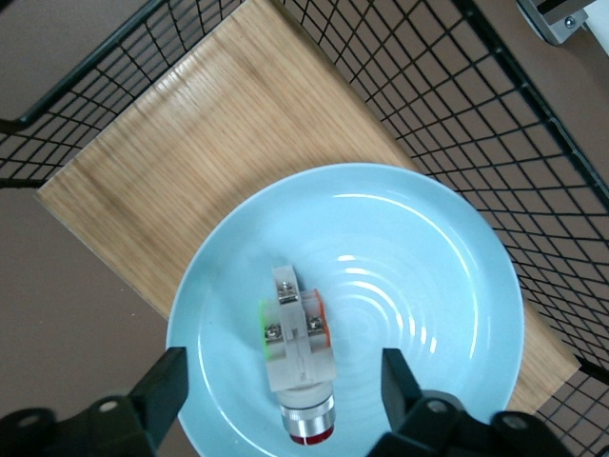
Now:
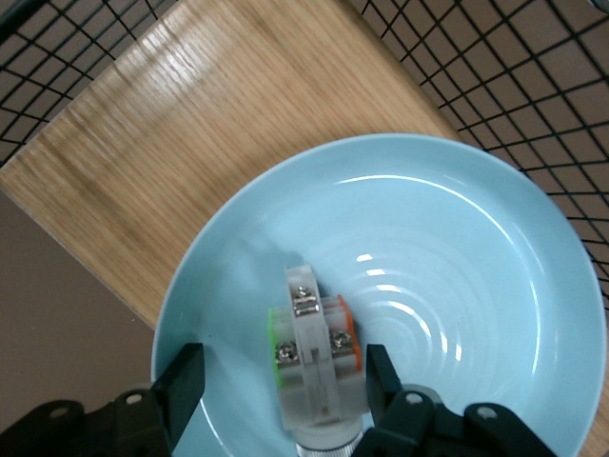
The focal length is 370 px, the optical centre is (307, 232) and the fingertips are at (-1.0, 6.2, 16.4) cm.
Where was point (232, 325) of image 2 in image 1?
[229, 313]
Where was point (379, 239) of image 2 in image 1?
[348, 244]
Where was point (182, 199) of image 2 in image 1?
[189, 212]
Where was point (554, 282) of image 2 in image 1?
[487, 279]
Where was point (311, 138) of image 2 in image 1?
[294, 163]
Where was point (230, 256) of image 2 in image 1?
[228, 258]
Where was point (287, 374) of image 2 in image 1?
[273, 348]
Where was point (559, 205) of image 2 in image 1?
[486, 218]
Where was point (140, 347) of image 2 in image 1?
[150, 333]
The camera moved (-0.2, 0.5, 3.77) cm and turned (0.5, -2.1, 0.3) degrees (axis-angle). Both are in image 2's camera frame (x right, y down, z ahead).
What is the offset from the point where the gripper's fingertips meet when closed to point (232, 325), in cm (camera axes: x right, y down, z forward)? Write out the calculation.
Same point in image 1: (229, 313)
Lens distortion: small
Corrected for the turn = (229, 313) rotated by (-0.5, 2.1, -0.3) degrees = (243, 316)
Disparity in x = 243 - 232 = 11 px
Pixels from centre = 243 - 307 = -64 px
Depth = (focal length * move right - pixels from centre * move ahead) / disparity = (370 * (-0.2) - (-64) * 3.77) / 11 = (-74 - (-241.28)) / 11 = 167.28 / 11 = 15.2 cm
Right of the camera = (x - centre x) * depth / focal length = (232 - 307) * 15.2 / 370 = -3.1 cm
Down from the camera = (y - centre y) * depth / focal length = (325 - 232) * 15.2 / 370 = 3.8 cm
Offset = (right, down, depth) - fingertips = (-3.1, 3.8, 15.2) - (-1.0, 6.2, 16.4) = (-2.1, -2.4, -1.2) cm
Is that point where the fingertips would close? no
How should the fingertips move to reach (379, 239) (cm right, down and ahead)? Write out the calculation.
Same point in image 1: (348, 244)
Lens distortion: small
Corrected for the turn = (348, 244) rotated by (-0.5, 2.1, -0.3) degrees = (362, 247)
Disparity in x = 362 - 379 = -17 px
Pixels from centre = 362 - 307 = 55 px
Depth = (focal length * move right - pixels from centre * move ahead) / disparity = (370 * (-0.2) - 55 * 3.77) / (-17) = (-74 - 207.35) / (-17) = -281.35 / (-17) = 16.6 cm
Right of the camera = (x - centre x) * depth / focal length = (379 - 307) * 16.6 / 370 = 3.2 cm
Down from the camera = (y - centre y) * depth / focal length = (239 - 232) * 16.6 / 370 = 0.3 cm
Offset = (right, down, depth) - fingertips = (3.2, 0.3, 16.6) - (-1.0, 6.2, 16.4) = (4.2, -5.9, 0.2) cm
Is that point where the fingertips would close? no
